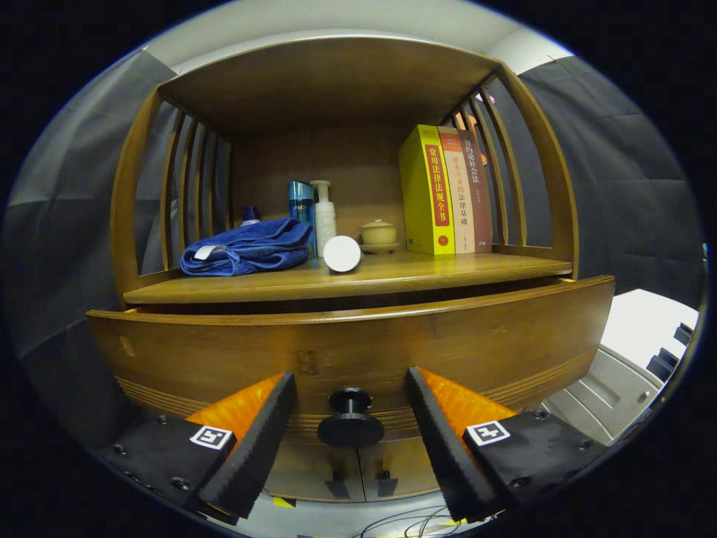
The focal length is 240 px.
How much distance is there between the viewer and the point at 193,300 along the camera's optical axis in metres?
0.21

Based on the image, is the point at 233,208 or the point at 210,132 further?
the point at 233,208

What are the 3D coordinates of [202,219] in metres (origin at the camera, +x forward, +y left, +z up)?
(0.407, 0.310, 0.118)

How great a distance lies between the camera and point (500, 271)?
0.22 metres

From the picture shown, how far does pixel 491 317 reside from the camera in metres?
0.15

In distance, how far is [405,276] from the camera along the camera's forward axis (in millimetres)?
215

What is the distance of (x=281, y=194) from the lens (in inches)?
21.50

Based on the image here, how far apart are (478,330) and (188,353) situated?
20.7 centimetres

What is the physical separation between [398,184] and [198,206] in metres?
0.45

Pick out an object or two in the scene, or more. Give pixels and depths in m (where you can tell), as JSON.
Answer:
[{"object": "curved wooden drawer", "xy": [345, 351], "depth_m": 0.142}, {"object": "folded blue towel", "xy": [243, 248], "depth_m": 0.305}, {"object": "countertop", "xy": [434, 270]}]

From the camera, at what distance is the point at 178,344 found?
0.14 metres

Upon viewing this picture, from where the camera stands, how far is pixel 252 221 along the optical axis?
19.68 inches

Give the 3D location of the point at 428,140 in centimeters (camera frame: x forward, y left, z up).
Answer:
(37.5, -12.8, 27.1)

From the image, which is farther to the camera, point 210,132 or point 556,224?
point 210,132

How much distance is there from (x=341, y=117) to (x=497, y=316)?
1.893 feet

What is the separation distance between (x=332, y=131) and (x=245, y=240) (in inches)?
16.94

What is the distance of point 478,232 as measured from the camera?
402mm

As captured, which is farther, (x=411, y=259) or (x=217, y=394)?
(x=411, y=259)
